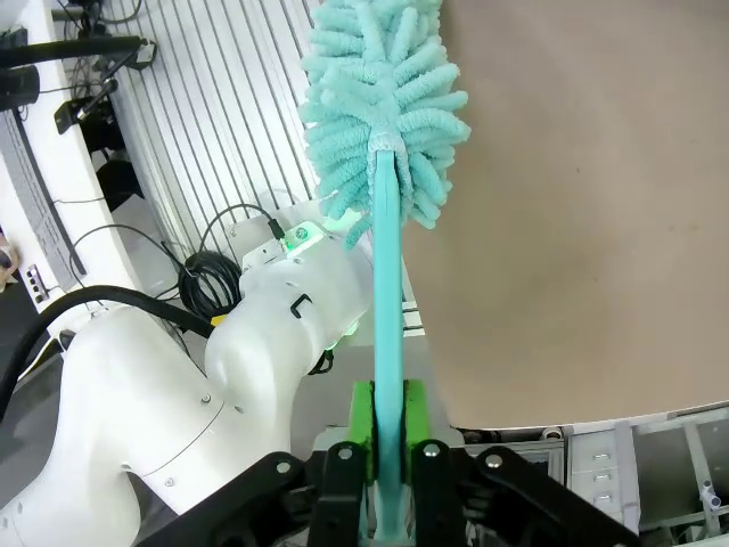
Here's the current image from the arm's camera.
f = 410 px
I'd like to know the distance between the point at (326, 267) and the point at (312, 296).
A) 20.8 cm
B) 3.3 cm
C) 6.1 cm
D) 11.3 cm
C
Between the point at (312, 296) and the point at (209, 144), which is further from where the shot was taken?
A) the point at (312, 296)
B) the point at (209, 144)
B
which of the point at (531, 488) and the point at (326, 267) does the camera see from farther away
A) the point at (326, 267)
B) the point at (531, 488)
A
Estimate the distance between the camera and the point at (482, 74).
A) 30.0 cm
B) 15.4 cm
A
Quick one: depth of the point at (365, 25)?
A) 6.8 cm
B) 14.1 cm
B
